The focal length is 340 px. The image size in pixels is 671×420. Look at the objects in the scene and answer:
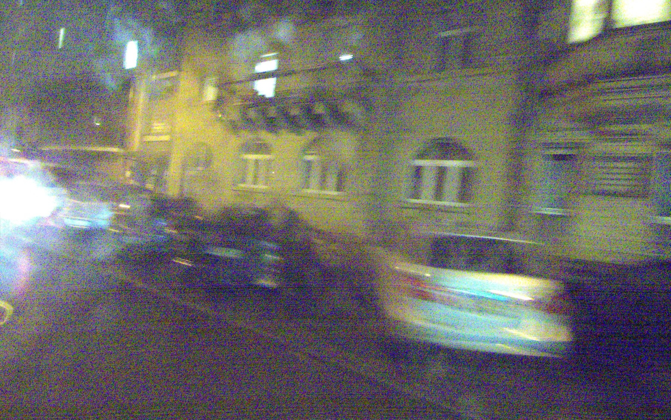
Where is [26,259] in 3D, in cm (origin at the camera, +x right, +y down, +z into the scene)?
(-799, 98, 887)

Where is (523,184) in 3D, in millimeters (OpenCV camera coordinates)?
(4744, -844, 8775)

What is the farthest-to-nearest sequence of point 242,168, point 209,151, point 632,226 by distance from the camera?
point 209,151 > point 242,168 > point 632,226

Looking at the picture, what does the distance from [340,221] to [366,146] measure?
8.00 ft

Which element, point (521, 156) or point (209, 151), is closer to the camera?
point (521, 156)

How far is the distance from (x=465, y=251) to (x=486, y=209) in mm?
6354

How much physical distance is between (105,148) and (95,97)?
10.6ft

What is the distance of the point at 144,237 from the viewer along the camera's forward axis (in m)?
6.94

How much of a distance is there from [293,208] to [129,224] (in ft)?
19.8

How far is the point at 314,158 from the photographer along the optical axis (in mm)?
12225

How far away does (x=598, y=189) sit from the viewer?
320 inches

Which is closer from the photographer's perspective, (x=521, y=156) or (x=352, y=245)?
(x=521, y=156)

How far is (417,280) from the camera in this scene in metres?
3.68

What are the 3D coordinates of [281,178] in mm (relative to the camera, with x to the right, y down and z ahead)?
(-2049, -1444, 12688)

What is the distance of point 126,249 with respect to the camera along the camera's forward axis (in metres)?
6.85

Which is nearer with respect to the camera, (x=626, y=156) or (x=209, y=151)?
(x=626, y=156)

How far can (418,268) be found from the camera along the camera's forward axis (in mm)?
3563

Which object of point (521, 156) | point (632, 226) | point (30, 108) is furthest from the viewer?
point (30, 108)

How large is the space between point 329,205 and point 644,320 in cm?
869

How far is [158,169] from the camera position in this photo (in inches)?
795

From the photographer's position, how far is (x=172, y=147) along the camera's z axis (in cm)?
1710

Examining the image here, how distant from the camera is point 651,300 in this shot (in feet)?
11.9

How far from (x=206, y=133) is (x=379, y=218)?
9530 mm
